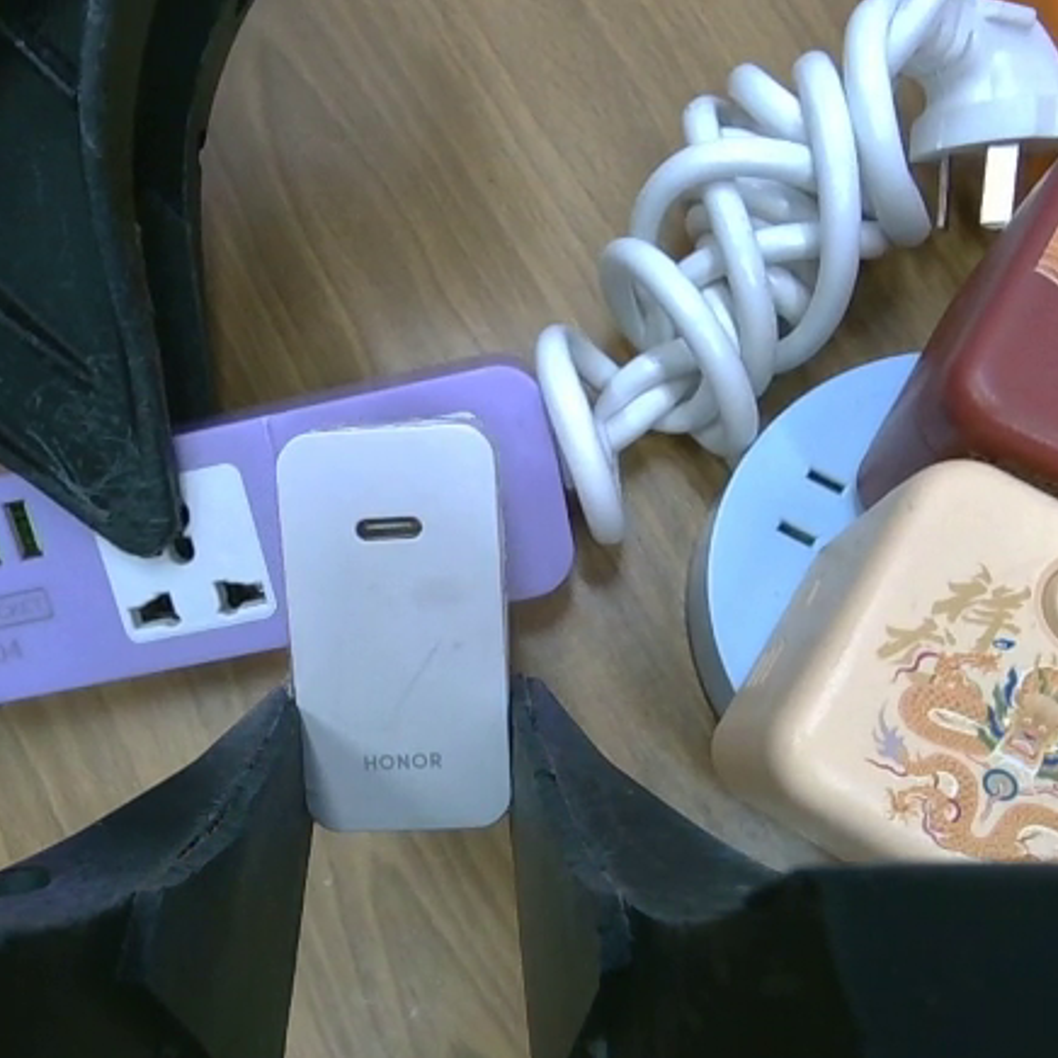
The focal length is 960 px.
* **depth reading for the cream dragon-printed cube socket at pixel [983, 685] (inches):** 5
* **depth reading for the white charger at pixel [389, 510] (inches):** 5
* **the white charger at pixel [389, 510] width (inches):** 1
* **the white charger at pixel [389, 510] span (inches):** 2
